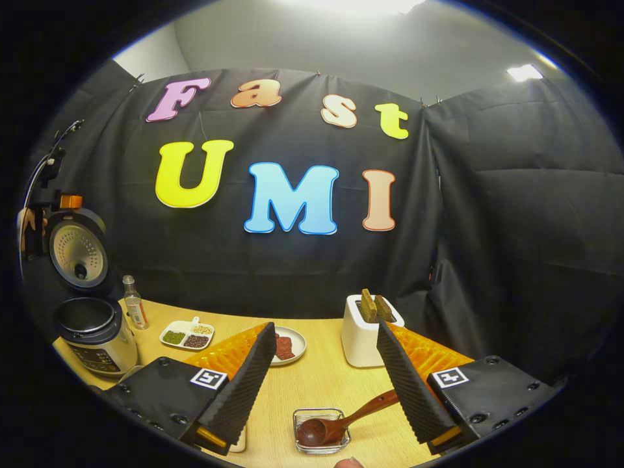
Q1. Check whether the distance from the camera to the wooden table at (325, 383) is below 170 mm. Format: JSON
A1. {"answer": false}

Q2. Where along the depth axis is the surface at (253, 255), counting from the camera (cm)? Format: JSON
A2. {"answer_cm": 80}

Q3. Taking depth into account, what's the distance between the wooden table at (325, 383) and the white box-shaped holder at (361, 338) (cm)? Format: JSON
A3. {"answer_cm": 15}

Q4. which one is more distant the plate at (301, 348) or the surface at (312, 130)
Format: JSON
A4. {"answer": "surface at (312, 130)"}

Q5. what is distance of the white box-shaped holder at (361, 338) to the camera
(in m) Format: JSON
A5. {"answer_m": 0.40}

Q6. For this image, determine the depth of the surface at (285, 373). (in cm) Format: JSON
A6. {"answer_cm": 40}

